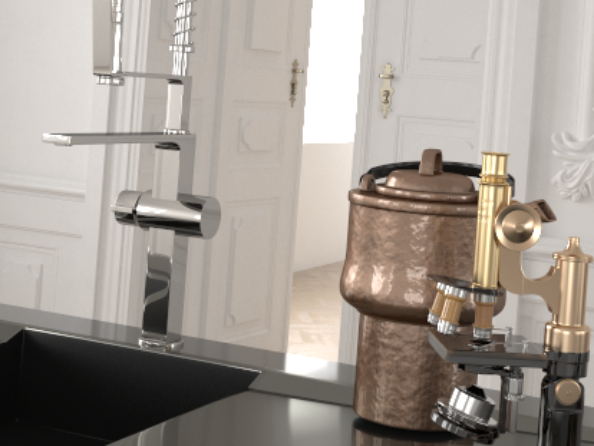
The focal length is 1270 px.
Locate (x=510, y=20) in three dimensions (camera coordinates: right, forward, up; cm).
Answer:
(64, 378, 61)

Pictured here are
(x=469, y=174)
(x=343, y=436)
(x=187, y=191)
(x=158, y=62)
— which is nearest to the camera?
(x=343, y=436)

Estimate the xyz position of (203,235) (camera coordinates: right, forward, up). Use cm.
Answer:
(-12, 157, -1)

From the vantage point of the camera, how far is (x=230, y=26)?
489cm

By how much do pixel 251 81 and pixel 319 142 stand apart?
3288mm

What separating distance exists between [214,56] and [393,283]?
369 cm

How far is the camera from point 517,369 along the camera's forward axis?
1093 millimetres

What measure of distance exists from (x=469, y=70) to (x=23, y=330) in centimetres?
305

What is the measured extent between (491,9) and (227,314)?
73.6 inches

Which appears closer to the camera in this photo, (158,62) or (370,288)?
(370,288)

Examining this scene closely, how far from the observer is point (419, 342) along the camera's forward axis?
1295 mm

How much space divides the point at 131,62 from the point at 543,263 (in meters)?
1.58

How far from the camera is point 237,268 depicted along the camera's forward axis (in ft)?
16.9

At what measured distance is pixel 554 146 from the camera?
3.78m

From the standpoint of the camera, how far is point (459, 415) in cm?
111

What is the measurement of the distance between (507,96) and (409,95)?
2.59ft

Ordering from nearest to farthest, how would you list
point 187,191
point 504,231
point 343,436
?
point 504,231 → point 343,436 → point 187,191

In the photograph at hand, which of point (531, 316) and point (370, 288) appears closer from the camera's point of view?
point (370, 288)

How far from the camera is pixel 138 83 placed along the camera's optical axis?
4.38 meters

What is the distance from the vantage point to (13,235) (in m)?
4.64

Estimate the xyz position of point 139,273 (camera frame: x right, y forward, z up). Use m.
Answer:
(-0.56, 4.60, -0.18)

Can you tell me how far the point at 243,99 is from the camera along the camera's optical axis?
5038 millimetres

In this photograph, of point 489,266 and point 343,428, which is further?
point 343,428
